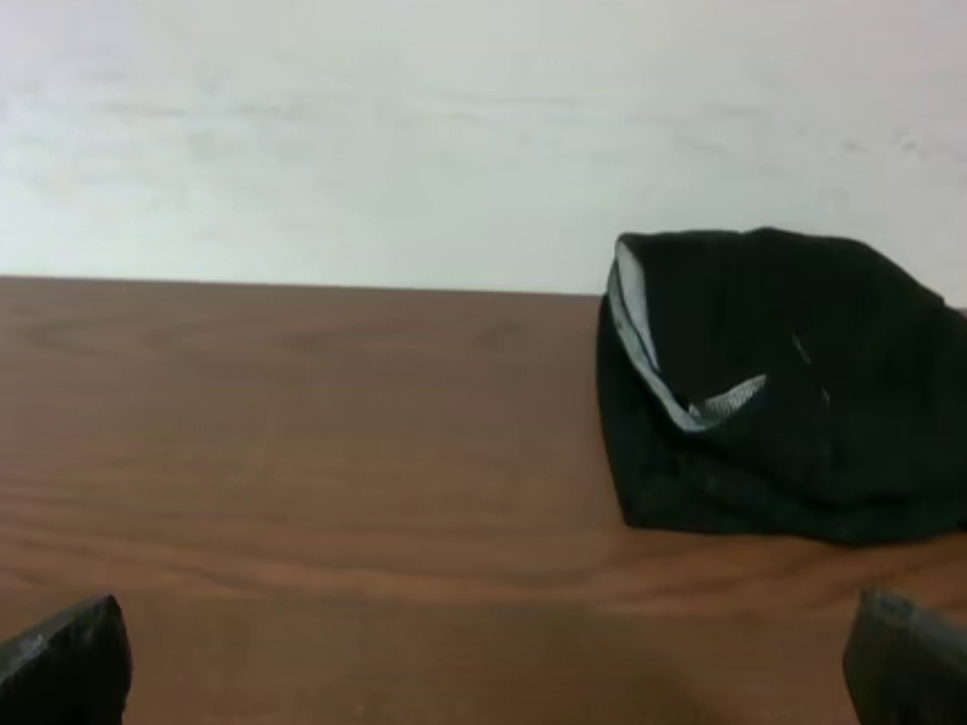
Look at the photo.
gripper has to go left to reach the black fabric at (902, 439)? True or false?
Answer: False.
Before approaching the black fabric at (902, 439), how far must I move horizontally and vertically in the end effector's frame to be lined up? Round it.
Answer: 23cm right / 12cm down.
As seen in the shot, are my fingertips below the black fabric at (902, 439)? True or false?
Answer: True.
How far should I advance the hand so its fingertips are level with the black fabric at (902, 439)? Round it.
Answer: About 28cm.
